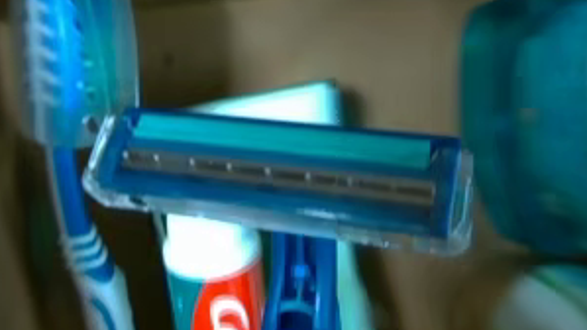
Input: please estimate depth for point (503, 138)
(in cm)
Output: Maybe 17.8 cm.
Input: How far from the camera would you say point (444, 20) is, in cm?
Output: The camera is 20.4 cm from point (444, 20).
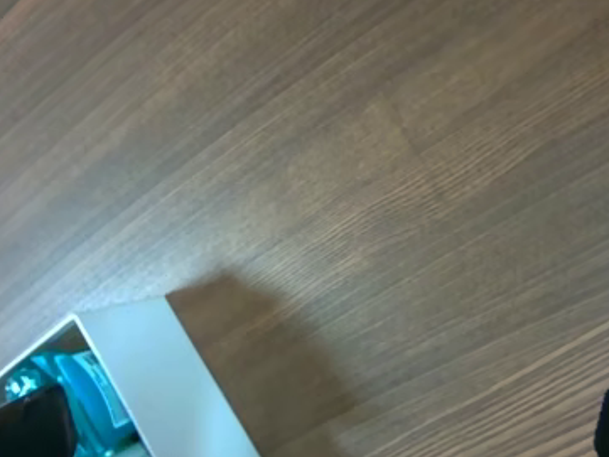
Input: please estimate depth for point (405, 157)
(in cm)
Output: Maybe 39.9 cm.
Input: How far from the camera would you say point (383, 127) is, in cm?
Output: The camera is 40.4 cm from point (383, 127).
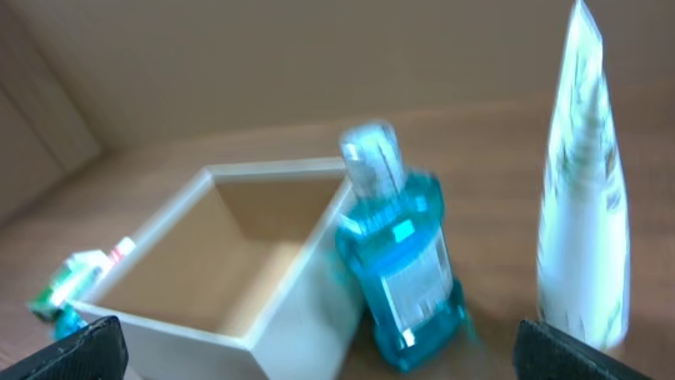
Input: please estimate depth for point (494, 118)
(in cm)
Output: Maybe 55.4 cm.
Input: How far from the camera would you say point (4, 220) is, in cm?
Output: The camera is 82.4 cm from point (4, 220).
